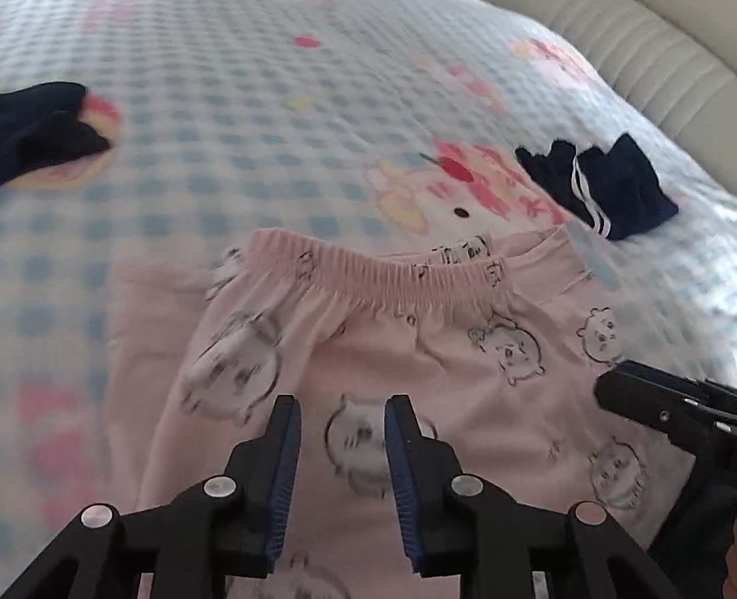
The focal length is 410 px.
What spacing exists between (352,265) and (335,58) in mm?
342

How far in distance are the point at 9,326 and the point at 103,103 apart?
192 millimetres

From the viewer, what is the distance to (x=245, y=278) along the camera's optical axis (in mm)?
150

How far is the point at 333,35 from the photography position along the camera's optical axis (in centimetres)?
45.0

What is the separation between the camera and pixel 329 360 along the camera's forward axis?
15.1cm

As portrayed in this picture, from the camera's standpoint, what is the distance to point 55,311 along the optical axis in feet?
0.431

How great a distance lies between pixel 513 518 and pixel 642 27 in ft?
3.584

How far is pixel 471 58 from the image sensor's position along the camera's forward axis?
0.572 m

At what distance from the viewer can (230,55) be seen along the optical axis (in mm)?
325

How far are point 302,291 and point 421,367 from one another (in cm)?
5.6

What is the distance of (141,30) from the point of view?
0.314 meters

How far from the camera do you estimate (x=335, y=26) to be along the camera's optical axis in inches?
18.93

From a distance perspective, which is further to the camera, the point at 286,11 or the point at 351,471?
the point at 286,11

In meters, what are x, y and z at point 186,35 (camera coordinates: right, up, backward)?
(-0.182, 0.273, -0.332)

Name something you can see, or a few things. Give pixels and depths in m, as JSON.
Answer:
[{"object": "grey headboard", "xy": [651, 58], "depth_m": 0.647}, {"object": "checked bedspread", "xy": [228, 78], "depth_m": 0.294}]

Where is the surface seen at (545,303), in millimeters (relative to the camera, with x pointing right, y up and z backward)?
(101, -2, -221)

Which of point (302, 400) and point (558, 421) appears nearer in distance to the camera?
point (302, 400)

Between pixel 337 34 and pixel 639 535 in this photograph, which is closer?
pixel 639 535
